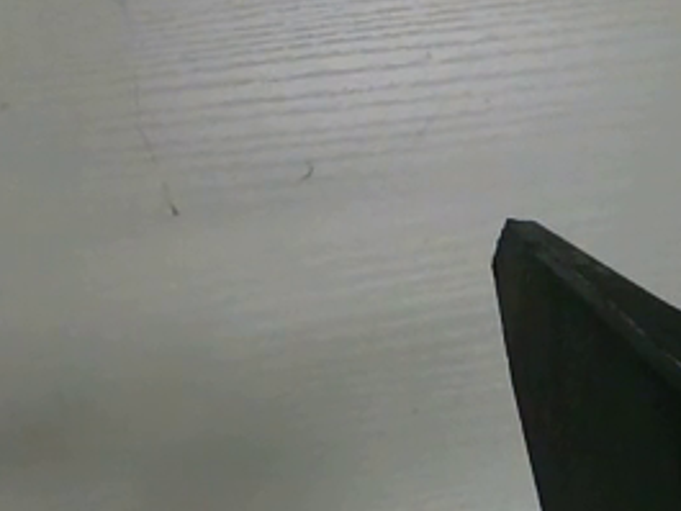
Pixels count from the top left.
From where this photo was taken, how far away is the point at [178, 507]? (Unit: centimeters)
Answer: 27.5 centimeters
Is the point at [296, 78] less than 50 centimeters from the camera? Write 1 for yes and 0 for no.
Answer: 1
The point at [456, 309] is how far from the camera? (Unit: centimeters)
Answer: 27.4 centimeters
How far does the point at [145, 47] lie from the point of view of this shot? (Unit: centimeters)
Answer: 27.0 centimeters
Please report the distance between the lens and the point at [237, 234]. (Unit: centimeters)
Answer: 27.2 centimeters
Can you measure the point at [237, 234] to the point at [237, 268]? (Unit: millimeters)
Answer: 9 millimeters
